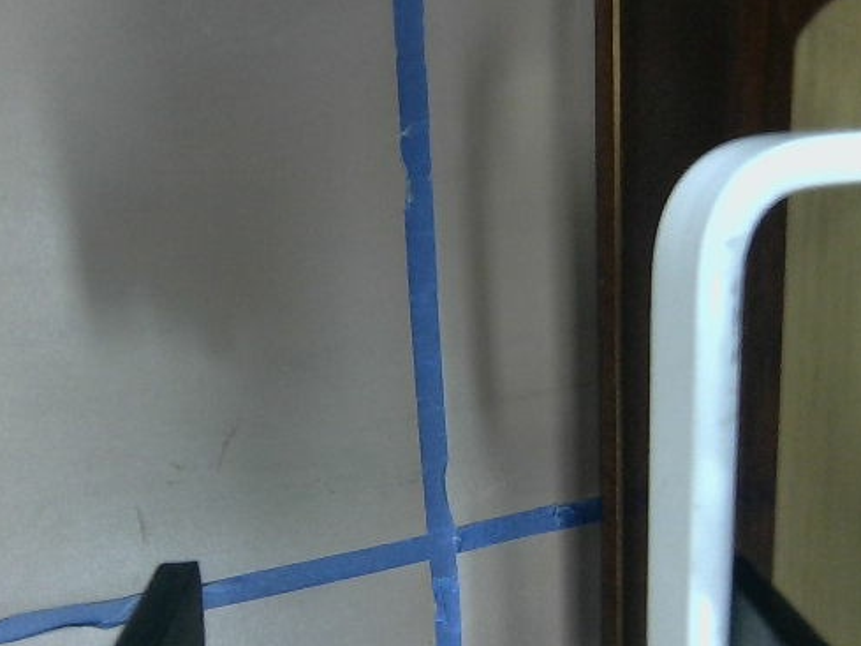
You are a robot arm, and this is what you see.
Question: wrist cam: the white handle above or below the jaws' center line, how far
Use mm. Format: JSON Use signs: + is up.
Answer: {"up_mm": 72}

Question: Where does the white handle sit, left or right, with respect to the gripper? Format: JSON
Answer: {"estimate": "right"}

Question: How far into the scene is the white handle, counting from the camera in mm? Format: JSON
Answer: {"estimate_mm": 137}

